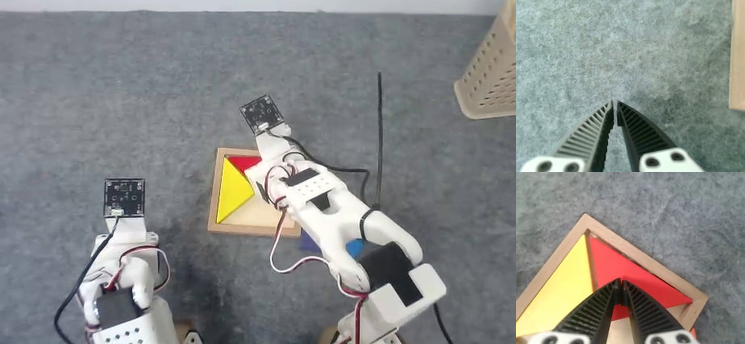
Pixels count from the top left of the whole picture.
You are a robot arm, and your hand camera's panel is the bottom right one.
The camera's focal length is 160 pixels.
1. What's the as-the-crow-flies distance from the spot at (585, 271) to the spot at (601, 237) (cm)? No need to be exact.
3
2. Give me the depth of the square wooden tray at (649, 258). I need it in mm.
130
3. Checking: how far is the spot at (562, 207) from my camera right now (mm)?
146
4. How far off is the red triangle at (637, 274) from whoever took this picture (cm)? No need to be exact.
13
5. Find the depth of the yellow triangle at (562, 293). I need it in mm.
125
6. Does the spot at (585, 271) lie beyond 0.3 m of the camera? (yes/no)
No.
